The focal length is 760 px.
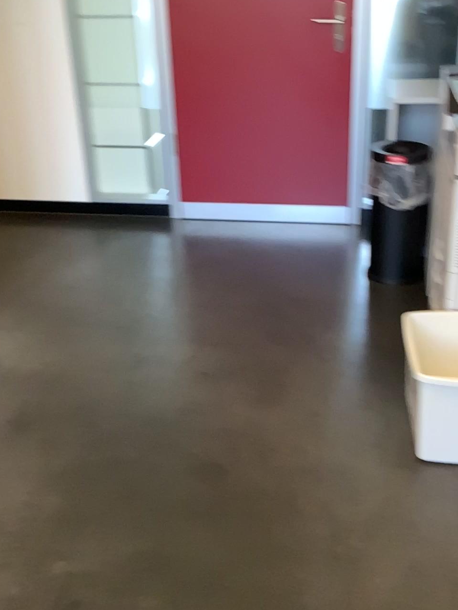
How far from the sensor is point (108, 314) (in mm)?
3291

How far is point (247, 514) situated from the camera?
7.18 feet

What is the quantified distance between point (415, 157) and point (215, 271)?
3.53 ft

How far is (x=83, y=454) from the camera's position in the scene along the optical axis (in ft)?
8.08

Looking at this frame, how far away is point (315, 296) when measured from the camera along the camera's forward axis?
3.39m

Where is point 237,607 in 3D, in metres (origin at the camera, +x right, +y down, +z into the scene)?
(0.02, 0.73, 1.90)

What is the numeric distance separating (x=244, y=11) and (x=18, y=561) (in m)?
2.78

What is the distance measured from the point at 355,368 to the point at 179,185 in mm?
1804

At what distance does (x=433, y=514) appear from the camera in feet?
7.08

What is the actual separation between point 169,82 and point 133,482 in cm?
236

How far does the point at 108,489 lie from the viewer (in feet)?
7.56

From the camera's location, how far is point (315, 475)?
2333 millimetres

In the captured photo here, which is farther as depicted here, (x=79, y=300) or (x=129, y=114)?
(x=129, y=114)

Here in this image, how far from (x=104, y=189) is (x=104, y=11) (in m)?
1.00

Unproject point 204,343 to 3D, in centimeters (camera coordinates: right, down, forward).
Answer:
(-10, 15, 306)

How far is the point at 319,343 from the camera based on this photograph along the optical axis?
3.03 m

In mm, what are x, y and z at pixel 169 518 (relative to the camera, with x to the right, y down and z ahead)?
(-168, 597, 2186)

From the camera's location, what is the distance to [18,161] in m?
4.36

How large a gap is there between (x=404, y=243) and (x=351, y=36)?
112 centimetres

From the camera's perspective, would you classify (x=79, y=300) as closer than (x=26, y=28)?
Yes
